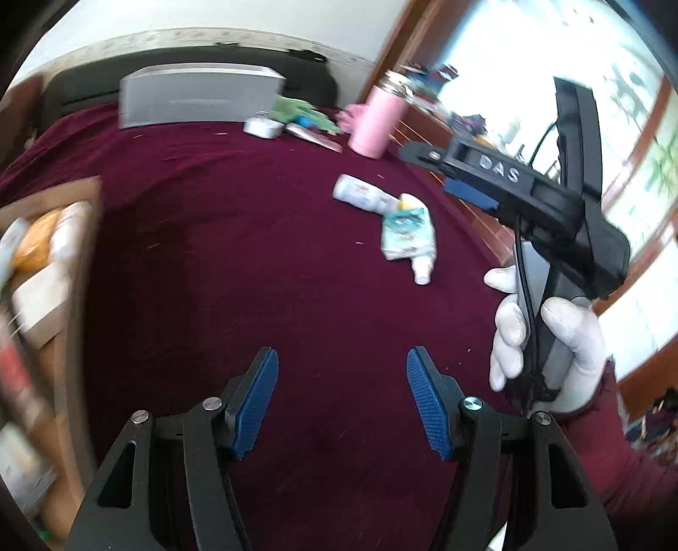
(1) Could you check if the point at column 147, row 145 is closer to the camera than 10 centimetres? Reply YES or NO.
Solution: NO
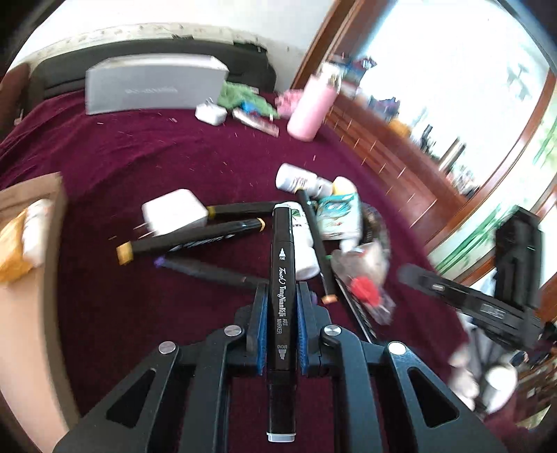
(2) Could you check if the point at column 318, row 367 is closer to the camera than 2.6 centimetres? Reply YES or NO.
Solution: NO
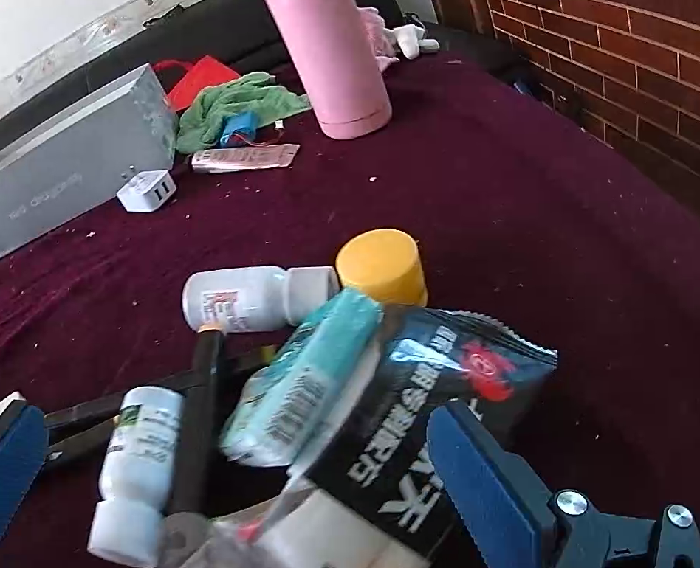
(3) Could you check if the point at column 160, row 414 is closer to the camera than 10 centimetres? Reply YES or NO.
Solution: NO
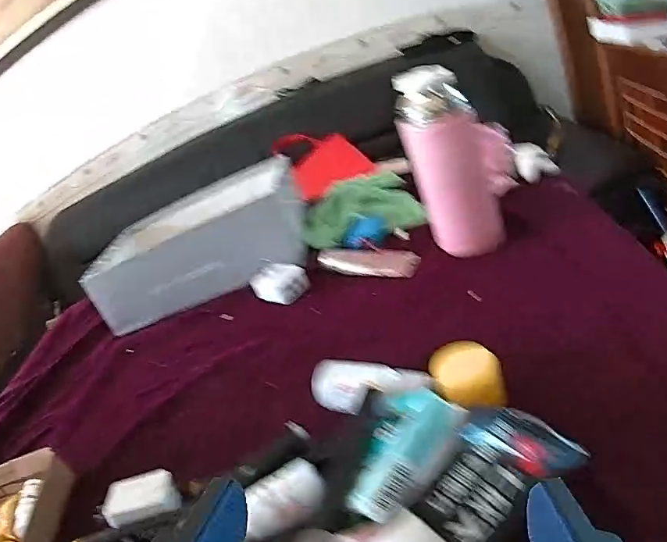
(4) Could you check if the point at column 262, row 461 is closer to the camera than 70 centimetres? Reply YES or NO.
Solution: YES
